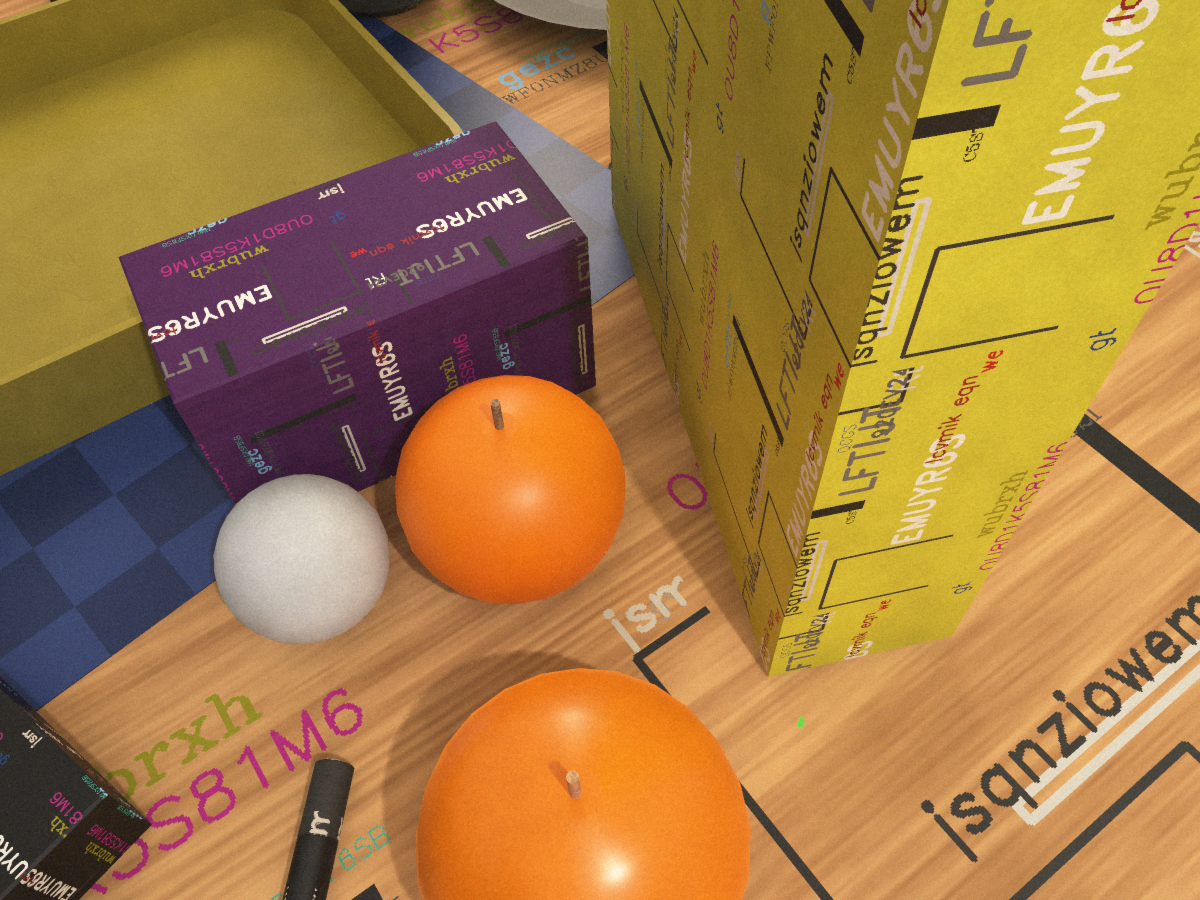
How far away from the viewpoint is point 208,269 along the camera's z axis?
0.288 m

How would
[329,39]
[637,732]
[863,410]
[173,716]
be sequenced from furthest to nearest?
[329,39]
[173,716]
[637,732]
[863,410]

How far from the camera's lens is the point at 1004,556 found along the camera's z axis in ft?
1.004

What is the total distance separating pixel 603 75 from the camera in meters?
0.452

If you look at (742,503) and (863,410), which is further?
(742,503)

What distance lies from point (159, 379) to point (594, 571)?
16.6 centimetres

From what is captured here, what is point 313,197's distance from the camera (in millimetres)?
305

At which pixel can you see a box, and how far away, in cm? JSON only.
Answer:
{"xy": [365, 309], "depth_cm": 27.7}

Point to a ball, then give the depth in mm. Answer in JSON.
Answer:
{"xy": [301, 559], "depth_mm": 263}

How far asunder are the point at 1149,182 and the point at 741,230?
0.089 m

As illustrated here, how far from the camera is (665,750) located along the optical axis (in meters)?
0.210

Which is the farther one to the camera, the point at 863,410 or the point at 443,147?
the point at 443,147

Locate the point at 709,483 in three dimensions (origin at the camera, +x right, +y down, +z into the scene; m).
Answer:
(0.034, 0.010, 0.314)

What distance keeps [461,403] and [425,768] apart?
0.100m

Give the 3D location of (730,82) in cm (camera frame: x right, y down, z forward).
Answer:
(2.7, -7.7, 21.0)

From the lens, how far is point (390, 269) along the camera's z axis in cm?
28.6

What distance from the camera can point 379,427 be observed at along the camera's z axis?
308mm

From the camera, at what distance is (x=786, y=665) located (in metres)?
0.281

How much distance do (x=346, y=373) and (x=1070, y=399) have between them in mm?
186
